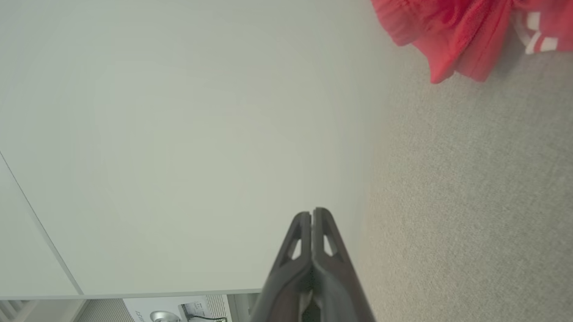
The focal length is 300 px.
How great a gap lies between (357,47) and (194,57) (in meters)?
0.367

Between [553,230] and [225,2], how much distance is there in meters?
0.699

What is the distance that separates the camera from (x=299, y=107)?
0.765 meters

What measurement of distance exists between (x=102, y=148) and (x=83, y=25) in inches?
10.98

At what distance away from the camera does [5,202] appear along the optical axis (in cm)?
84.0

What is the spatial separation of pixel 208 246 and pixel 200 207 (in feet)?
0.488

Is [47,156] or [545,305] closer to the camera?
[545,305]

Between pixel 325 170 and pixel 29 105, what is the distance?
731mm

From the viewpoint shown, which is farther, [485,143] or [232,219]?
[232,219]

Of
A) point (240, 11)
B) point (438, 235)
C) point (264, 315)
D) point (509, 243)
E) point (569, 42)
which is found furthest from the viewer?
point (240, 11)

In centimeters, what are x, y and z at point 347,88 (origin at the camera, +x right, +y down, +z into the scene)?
(14.9, -17.5, 74.5)

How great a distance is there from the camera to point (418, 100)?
275 mm

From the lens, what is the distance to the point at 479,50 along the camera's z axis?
5.96 inches

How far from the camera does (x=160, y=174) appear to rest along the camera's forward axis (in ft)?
2.717

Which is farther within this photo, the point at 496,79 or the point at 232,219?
the point at 232,219

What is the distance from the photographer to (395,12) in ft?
0.512

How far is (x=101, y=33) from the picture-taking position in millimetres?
687

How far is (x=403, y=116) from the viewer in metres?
0.312

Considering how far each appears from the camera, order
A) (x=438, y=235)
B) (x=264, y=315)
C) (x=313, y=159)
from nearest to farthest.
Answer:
(x=264, y=315), (x=438, y=235), (x=313, y=159)

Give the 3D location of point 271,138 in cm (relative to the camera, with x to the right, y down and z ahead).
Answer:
(-3.8, -5.7, 79.9)

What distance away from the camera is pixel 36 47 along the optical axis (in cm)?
69.2

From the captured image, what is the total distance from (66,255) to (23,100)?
0.477 meters

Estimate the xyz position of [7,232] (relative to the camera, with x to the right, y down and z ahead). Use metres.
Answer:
(-0.800, 0.205, 0.881)
